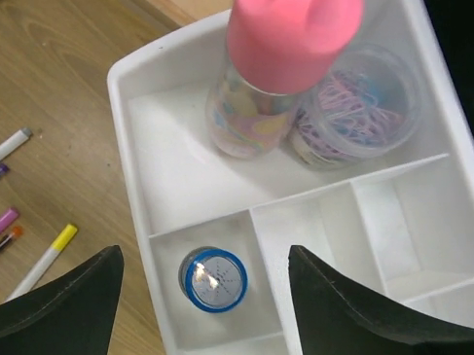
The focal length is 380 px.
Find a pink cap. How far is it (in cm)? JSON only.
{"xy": [296, 17], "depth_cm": 11.0}
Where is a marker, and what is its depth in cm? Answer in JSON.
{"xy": [20, 136], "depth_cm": 42.6}
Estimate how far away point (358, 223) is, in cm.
18.9
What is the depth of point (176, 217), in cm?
22.7
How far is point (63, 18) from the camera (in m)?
0.46
